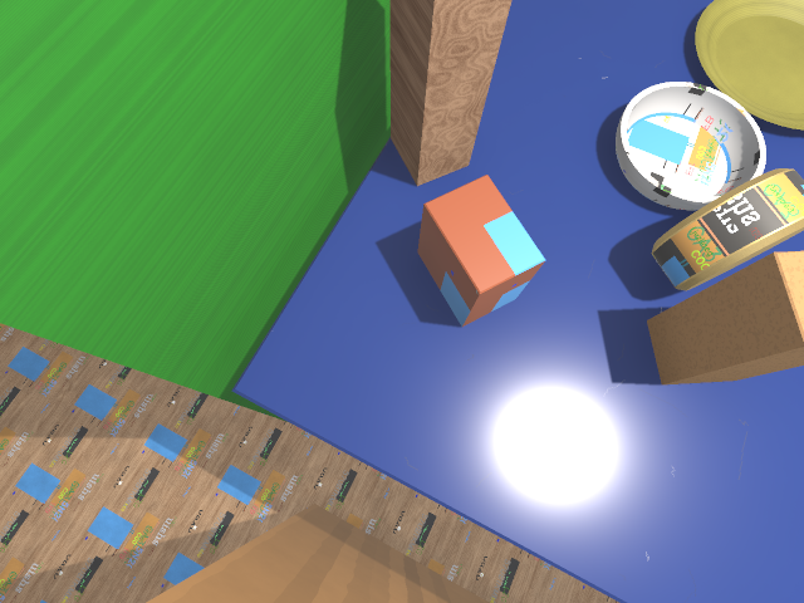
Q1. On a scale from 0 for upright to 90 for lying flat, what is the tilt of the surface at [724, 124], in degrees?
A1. Roughly 22°

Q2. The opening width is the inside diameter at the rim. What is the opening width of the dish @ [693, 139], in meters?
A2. Roughly 0.09 m

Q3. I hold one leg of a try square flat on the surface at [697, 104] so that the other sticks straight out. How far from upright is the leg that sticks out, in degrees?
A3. Roughly 71°

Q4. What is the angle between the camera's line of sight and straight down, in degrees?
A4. Roughly 19°

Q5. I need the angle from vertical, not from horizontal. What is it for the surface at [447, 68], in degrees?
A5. Roughly 0°

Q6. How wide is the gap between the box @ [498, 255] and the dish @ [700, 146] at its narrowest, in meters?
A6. Roughly 0.12 m

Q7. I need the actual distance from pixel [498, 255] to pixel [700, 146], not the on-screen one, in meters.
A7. Roughly 0.22 m

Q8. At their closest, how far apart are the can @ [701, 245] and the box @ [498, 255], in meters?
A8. Roughly 0.08 m

